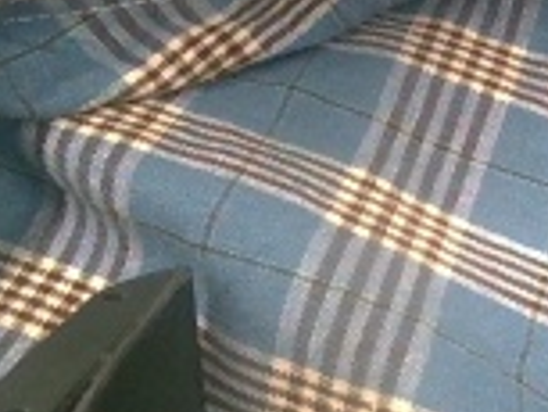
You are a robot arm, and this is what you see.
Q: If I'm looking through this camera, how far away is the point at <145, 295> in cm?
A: The camera's distance to the point at <145, 295> comes out to 8.7 cm.
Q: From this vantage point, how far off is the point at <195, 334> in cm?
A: The point at <195, 334> lies at roughly 9.0 cm from the camera.
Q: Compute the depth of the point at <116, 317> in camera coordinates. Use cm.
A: The point at <116, 317> lies at roughly 8.2 cm from the camera.
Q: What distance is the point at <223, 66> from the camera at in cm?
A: From the viewpoint of this photo, the point at <223, 66> is 12.6 cm away.
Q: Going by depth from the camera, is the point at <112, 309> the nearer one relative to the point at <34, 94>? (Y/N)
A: Y
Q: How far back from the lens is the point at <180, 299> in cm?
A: The depth of the point at <180, 299> is 8.8 cm.
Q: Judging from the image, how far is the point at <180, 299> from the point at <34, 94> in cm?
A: Measured point to point, the point at <180, 299> and the point at <34, 94> are 5.0 cm apart.
